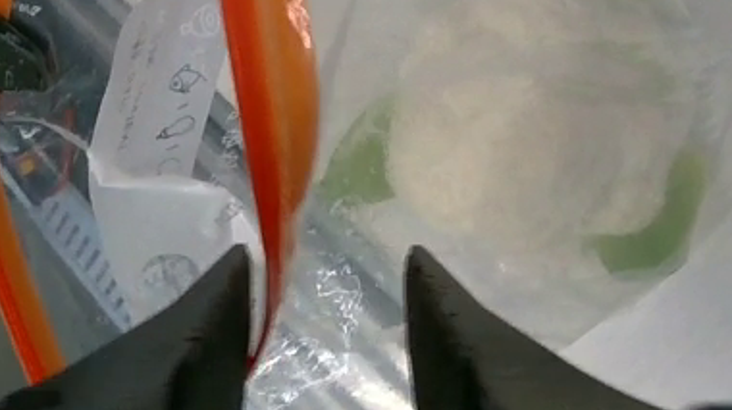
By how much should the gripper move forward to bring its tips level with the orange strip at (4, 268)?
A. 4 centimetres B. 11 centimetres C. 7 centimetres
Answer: A
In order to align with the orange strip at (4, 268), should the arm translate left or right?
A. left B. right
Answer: A
